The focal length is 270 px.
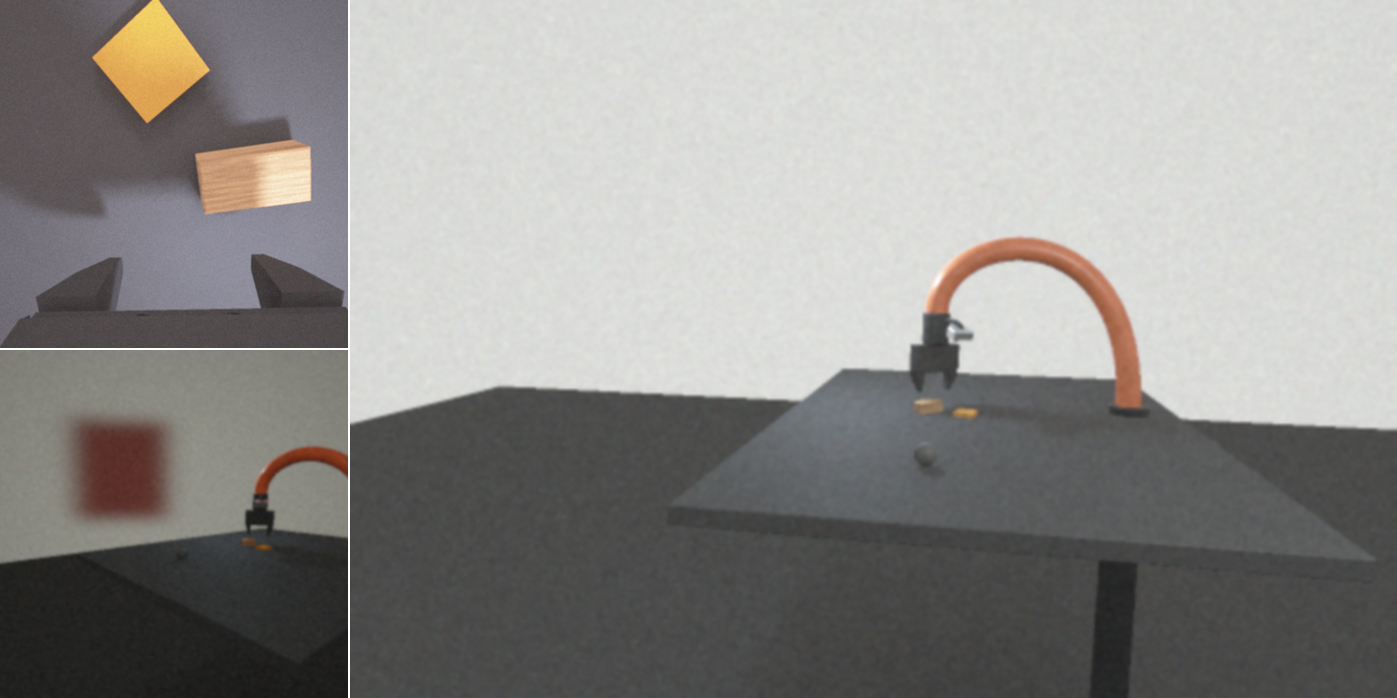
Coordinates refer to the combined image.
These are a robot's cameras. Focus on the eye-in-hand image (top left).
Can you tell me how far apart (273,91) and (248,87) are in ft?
0.050

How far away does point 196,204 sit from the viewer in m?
0.185

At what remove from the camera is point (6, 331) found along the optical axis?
8.51 inches

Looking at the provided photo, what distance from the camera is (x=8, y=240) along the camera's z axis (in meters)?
0.193

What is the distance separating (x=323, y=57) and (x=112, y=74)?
122 mm

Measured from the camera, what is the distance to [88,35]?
0.156 metres

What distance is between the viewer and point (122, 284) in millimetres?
204

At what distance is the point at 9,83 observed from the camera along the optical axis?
0.164 meters

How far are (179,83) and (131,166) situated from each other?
0.060 metres

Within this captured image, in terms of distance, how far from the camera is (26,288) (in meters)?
0.205

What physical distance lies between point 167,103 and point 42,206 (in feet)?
0.361

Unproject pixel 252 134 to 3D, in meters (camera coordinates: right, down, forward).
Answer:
(0.050, -0.025, 0.172)

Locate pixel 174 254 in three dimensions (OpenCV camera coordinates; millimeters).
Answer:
(0, 58, 196)

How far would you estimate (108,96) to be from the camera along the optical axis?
0.543 ft
